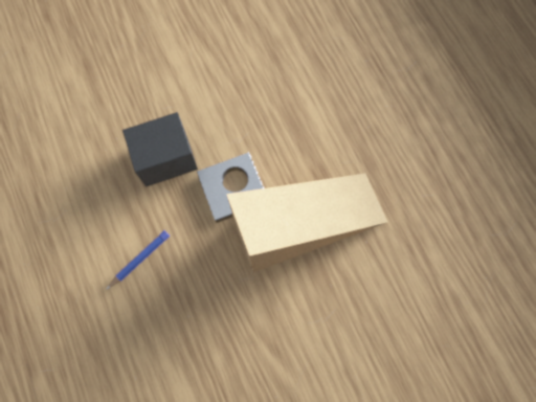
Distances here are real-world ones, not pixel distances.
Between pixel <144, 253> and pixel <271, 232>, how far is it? 17cm
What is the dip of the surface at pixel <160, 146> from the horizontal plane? 0 deg
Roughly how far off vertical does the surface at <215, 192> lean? 90 deg
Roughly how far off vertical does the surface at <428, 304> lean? 90 deg
